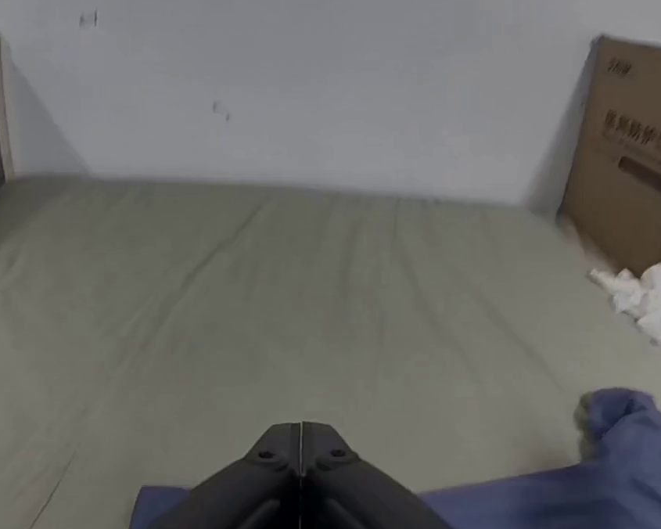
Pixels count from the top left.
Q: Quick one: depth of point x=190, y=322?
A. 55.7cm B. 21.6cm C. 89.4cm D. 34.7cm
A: A. 55.7cm
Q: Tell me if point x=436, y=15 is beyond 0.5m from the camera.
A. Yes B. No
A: A. Yes
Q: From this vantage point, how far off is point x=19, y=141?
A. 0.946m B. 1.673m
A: A. 0.946m
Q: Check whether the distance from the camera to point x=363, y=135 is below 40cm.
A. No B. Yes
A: A. No
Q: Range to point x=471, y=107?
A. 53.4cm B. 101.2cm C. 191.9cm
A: B. 101.2cm
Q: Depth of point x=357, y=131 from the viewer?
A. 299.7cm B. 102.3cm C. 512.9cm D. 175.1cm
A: B. 102.3cm
